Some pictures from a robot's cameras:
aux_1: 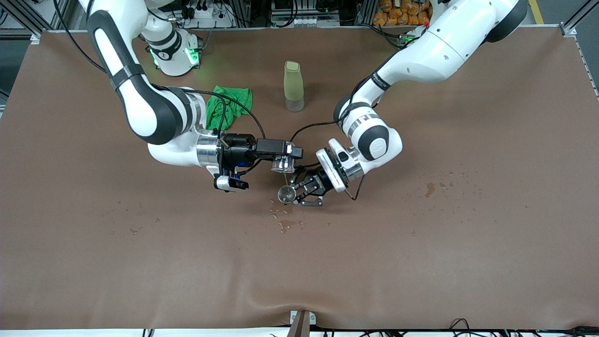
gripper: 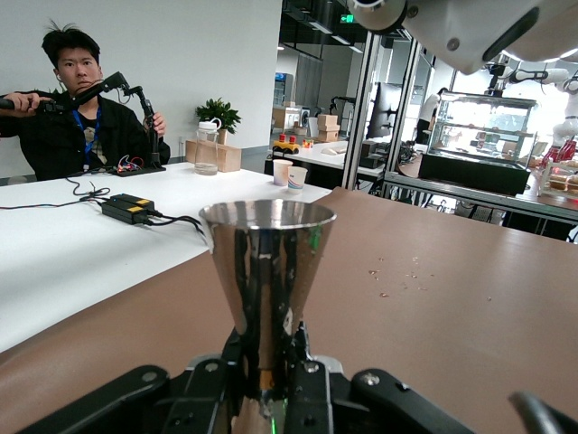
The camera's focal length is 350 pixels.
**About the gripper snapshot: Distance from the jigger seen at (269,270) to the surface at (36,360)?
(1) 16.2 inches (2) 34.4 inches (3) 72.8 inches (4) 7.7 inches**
1

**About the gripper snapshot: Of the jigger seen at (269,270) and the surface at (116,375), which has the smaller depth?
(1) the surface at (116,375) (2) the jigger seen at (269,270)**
2

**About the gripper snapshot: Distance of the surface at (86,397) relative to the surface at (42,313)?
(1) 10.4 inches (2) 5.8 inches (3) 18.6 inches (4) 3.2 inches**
3

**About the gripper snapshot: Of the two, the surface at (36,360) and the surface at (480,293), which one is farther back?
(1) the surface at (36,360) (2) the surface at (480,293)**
2

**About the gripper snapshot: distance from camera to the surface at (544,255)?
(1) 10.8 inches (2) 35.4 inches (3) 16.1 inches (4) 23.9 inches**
2

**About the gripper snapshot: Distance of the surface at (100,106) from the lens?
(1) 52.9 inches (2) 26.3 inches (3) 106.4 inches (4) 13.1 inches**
1

